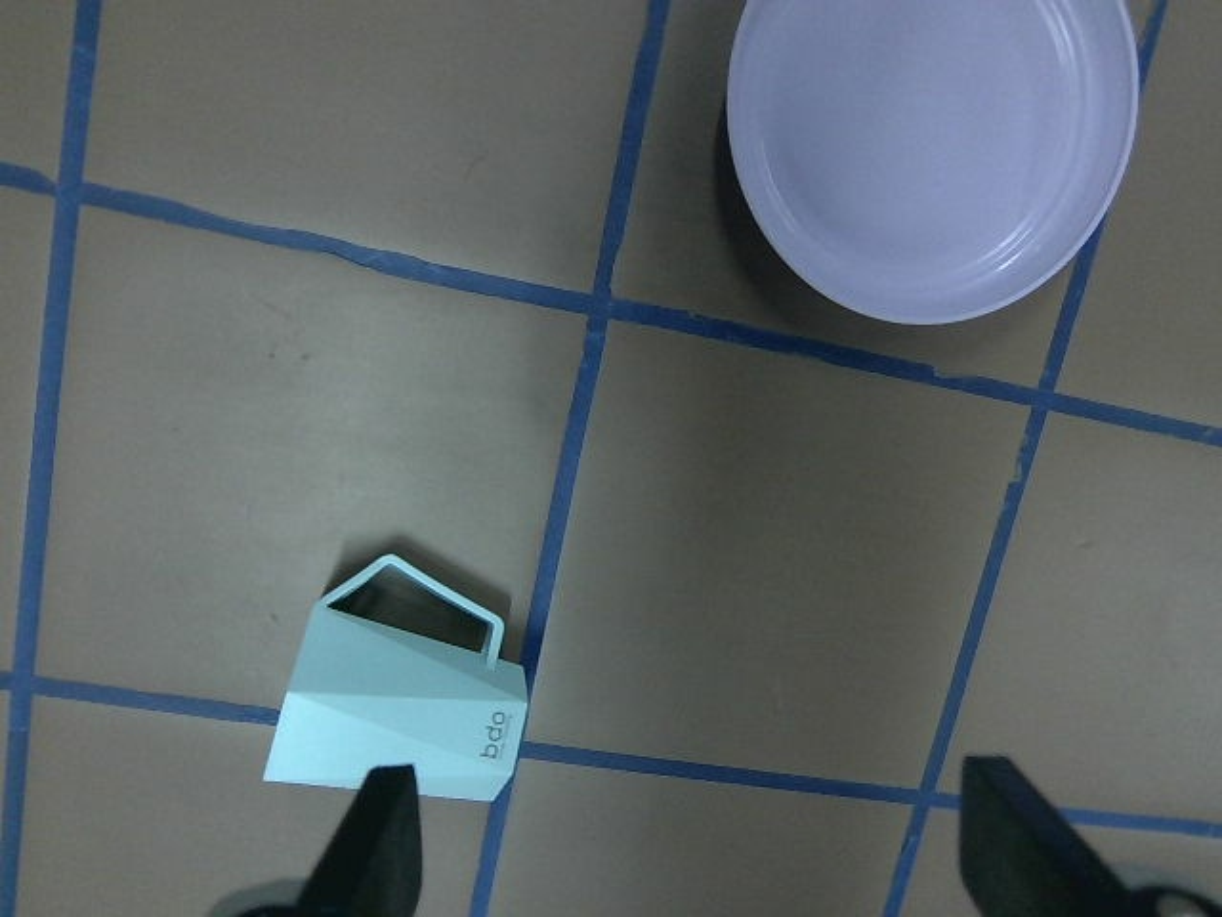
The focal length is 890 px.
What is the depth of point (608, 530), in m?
0.455
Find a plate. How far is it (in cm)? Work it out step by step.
Position in the image: (930, 148)
Endpoints: (734, 162), (1127, 162)
Size in pixels = 1127 - 734 = 393 px
Physical size: about 19.2 cm
Depth = focal length * physical size / size in pixels = 890 * 19.2 / 393 = 43.5 cm
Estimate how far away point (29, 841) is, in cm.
44.8
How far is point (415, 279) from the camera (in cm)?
41.6
